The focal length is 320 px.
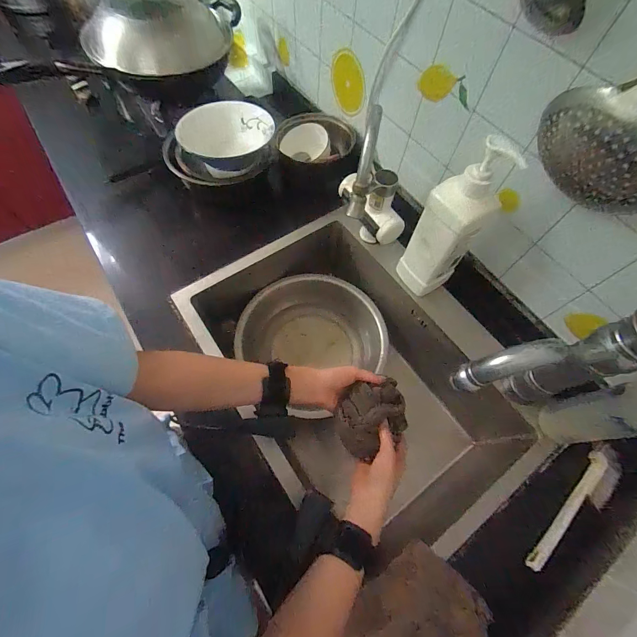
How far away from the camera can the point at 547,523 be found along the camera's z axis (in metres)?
0.46

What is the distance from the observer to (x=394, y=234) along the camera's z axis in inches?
23.56

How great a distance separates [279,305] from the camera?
759 mm

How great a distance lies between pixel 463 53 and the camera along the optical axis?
0.44 m

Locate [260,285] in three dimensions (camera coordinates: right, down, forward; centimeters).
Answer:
(-13.0, -7.5, 71.3)

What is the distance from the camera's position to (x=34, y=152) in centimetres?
125.6

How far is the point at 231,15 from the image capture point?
0.76 meters

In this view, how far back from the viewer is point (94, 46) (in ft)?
2.12

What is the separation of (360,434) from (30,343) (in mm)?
354

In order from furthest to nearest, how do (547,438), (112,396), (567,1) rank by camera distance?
(547,438) → (567,1) → (112,396)

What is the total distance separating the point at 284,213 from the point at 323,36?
0.36 metres

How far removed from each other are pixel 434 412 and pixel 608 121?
0.58 metres

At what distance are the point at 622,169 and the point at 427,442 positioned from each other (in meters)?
0.57

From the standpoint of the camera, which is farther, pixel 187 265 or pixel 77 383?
pixel 187 265

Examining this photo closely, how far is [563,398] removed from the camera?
473 mm

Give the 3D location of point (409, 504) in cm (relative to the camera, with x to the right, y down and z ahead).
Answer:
(17.4, 35.4, 60.5)

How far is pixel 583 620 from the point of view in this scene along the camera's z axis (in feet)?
1.21

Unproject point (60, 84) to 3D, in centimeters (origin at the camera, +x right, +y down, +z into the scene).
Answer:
(-65.1, -59.0, 80.1)

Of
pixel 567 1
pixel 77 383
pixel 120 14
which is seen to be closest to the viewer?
pixel 77 383

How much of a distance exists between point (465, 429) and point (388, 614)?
0.39 metres

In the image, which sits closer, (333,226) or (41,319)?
(41,319)

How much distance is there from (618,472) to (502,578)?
22.9cm
